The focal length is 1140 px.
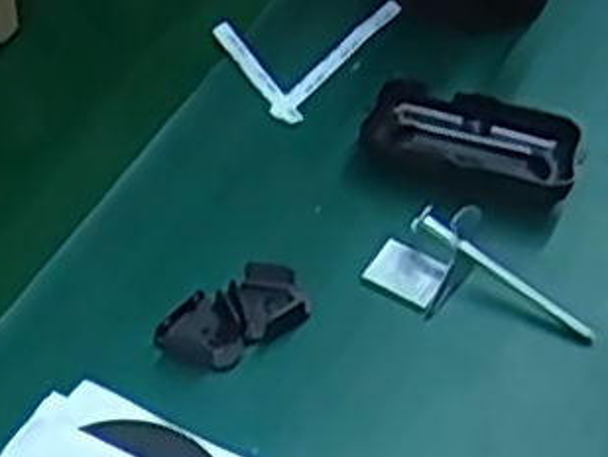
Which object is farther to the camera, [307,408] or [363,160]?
[363,160]

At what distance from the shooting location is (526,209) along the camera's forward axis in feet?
1.960

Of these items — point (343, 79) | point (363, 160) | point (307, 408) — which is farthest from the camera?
point (343, 79)

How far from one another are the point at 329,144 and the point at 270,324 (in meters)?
0.123

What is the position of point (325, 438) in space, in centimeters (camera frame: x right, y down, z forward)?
(1.0, 9.5, 51.3)

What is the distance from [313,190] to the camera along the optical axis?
0.602 meters

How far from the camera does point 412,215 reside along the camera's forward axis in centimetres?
56.7

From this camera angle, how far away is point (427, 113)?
2.056 feet

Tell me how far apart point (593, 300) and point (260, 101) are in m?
0.222

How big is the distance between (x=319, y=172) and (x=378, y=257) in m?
0.066

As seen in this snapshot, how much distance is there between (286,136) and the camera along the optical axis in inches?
25.07

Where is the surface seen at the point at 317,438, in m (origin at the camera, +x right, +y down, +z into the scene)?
(0.006, 0.095, 0.514)

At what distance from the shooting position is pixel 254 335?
53.4 cm

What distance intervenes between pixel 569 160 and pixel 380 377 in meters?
0.163

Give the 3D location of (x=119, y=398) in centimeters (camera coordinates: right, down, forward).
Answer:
(-8.2, 7.6, 49.9)

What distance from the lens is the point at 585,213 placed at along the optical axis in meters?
0.600

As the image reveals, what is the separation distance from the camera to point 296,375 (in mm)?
532

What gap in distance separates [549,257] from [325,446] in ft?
0.500

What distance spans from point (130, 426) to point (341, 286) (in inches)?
5.21

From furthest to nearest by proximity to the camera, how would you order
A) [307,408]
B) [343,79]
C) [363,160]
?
1. [343,79]
2. [363,160]
3. [307,408]

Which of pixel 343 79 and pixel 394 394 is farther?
pixel 343 79

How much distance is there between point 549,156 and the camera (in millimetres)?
620

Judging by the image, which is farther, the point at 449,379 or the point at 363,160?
the point at 363,160
